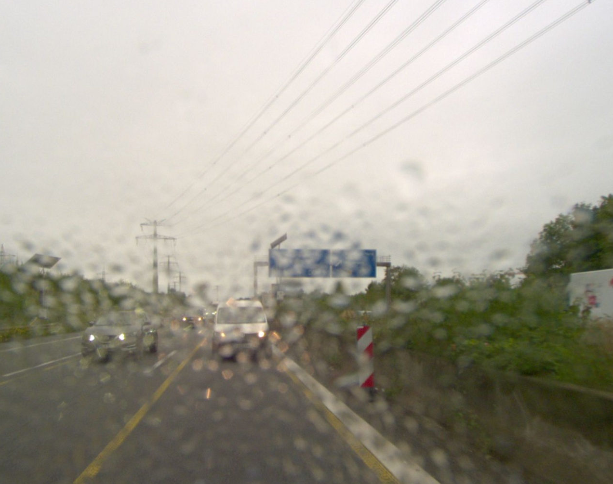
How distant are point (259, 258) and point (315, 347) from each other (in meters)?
52.7

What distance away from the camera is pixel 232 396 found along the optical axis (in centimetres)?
772

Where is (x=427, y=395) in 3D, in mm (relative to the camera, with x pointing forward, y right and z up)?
(6078, 1585, -2100)

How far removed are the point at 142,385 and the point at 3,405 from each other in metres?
2.80

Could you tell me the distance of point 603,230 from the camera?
140ft

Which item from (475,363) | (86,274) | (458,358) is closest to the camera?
(475,363)

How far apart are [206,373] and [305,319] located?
5818 millimetres

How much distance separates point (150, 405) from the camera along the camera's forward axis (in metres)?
6.94

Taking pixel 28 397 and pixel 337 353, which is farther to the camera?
pixel 337 353

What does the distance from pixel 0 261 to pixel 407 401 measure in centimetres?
4890

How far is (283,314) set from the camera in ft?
74.2

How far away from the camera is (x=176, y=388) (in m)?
8.59

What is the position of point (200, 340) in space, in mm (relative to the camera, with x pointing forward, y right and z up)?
(21111, -5436, -4958)

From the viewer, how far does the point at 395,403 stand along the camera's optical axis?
6.62 meters

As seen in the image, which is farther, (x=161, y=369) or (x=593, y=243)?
(x=593, y=243)

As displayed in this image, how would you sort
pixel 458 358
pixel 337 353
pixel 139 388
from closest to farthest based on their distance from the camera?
pixel 458 358 < pixel 139 388 < pixel 337 353

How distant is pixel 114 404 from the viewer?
699 centimetres

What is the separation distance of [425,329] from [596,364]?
1965 millimetres

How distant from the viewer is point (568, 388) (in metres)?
4.54

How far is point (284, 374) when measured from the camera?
34.1ft

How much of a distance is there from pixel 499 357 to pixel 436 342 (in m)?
0.71

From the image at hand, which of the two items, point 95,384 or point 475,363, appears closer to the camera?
point 475,363

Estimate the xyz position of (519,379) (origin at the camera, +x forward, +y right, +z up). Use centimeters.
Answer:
(434, 193, -131)
